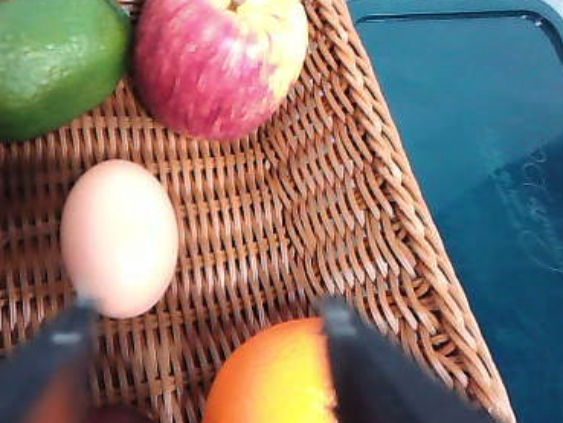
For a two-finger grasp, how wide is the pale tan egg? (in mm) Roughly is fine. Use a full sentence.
The estimated width of the pale tan egg is 42 mm.
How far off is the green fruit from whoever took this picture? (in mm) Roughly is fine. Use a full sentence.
The range from the camera to the green fruit is 252 mm.
